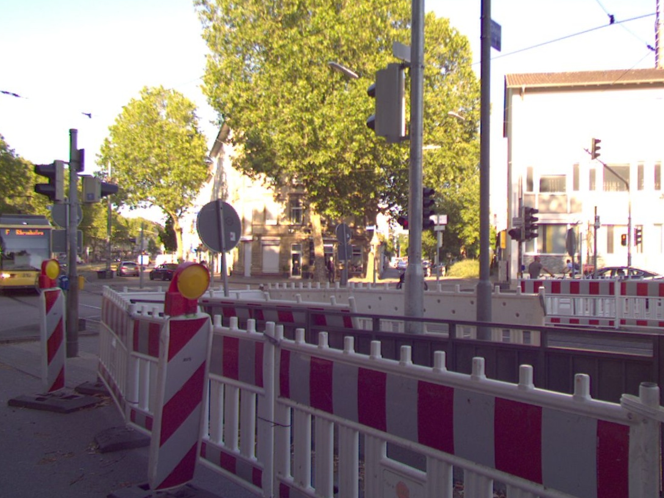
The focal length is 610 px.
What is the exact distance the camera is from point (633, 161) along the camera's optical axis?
35.6m

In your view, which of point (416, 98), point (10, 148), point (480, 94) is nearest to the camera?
point (480, 94)

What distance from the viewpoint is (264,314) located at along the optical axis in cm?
579

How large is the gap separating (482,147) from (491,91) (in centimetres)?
41

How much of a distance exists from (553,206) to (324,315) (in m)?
34.6

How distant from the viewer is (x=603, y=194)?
36107 millimetres

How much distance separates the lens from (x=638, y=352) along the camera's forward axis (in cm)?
957

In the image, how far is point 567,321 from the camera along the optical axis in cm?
380

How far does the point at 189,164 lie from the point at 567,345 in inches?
2055

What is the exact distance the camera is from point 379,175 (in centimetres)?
4462

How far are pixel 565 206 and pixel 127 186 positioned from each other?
4237 cm

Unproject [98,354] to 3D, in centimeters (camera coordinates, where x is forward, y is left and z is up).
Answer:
(940, 347, -154)

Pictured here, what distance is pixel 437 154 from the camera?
42.6 m

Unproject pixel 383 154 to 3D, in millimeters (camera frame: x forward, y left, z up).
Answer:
(36124, -3102, 5492)

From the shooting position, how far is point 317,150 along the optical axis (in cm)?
3671

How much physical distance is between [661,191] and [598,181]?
3635mm

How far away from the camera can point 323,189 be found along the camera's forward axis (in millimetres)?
46516

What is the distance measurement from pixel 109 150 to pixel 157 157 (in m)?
6.01

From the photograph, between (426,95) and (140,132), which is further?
(140,132)

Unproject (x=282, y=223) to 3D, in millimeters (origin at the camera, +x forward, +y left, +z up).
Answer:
(53838, 4214, 2126)

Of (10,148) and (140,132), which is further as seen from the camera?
(10,148)

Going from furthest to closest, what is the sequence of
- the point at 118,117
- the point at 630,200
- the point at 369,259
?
1. the point at 118,117
2. the point at 369,259
3. the point at 630,200

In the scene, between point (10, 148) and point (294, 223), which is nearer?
point (294, 223)
